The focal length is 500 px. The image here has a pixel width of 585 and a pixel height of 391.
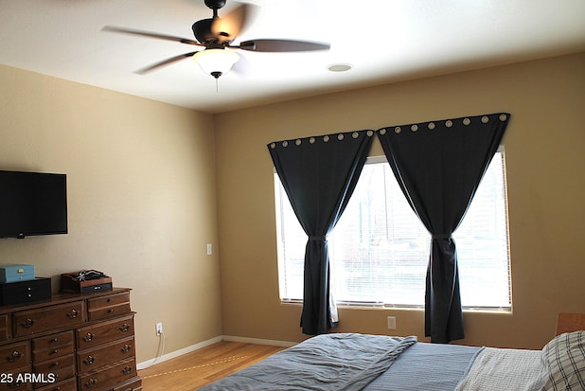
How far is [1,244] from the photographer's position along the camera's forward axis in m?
3.71

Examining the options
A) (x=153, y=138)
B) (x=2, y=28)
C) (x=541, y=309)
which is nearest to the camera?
(x=2, y=28)

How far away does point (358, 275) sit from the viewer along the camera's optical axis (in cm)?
502

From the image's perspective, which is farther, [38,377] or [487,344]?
[487,344]

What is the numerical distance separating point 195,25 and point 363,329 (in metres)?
3.41

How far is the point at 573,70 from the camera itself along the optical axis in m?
4.14

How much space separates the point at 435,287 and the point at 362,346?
5.86 ft

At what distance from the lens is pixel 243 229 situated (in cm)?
568

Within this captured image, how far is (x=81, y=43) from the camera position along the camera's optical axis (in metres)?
3.40

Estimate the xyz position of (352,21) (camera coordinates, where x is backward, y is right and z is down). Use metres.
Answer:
(-3.23, 0.39, -1.13)

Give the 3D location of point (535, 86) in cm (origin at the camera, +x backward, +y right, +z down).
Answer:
(-427, 207, -93)

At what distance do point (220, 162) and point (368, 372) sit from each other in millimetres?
3858

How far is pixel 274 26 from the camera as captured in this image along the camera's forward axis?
10.7 feet

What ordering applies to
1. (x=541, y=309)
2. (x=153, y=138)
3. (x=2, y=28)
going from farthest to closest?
(x=153, y=138), (x=541, y=309), (x=2, y=28)

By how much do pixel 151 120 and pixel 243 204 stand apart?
137cm

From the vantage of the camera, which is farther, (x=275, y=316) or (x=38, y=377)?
(x=275, y=316)

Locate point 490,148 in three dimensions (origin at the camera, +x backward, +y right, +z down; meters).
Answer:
(-4.37, 1.73, -0.41)

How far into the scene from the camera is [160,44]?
352 centimetres

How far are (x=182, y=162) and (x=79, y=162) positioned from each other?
4.19ft

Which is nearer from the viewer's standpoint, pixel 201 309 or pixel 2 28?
pixel 2 28

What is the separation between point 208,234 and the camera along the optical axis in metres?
5.73

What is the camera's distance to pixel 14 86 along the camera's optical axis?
12.7 feet

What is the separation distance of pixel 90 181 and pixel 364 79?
2668mm
